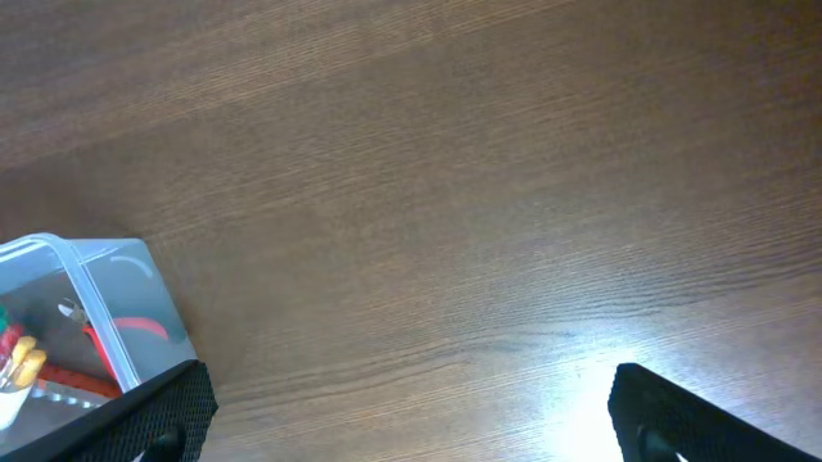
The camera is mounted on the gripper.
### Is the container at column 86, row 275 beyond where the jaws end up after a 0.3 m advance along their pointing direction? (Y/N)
N

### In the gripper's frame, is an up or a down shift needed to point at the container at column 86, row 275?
The gripper should go down.

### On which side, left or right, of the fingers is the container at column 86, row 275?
Should be left.

